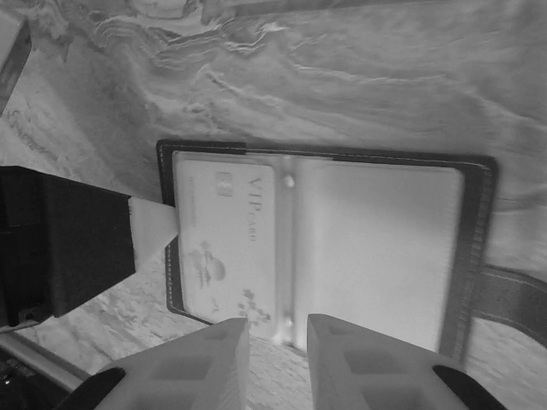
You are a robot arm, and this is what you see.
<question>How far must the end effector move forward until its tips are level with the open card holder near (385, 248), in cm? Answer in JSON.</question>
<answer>{"answer_cm": 4.4}</answer>
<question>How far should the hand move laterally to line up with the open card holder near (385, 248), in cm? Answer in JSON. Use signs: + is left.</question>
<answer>{"left_cm": -4.3}</answer>
